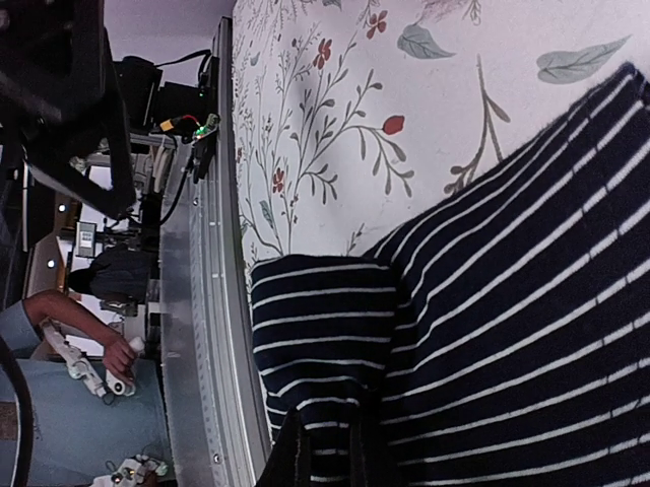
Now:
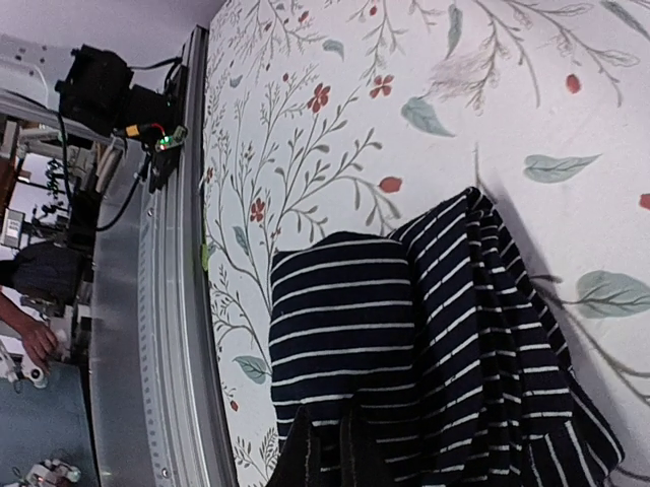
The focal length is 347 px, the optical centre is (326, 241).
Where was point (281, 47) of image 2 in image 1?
[289, 14]
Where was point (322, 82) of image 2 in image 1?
[324, 37]
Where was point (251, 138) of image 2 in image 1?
[270, 110]
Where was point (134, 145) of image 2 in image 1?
[179, 141]
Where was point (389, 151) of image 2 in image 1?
[389, 89]
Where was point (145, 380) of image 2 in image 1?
[200, 368]
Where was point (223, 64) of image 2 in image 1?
[245, 46]
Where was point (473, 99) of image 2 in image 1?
[470, 9]
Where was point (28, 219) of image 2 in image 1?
[100, 229]
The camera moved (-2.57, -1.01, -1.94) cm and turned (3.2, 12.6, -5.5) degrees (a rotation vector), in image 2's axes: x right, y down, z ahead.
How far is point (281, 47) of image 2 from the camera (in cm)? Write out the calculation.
Match in image 1: (289, 14)
Lens distortion: too large to triangulate
Depth ≈ 23.9 cm
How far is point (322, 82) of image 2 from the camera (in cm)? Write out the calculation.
Match in image 1: (324, 37)
Lens distortion: too large to triangulate
Depth ≈ 19.1 cm
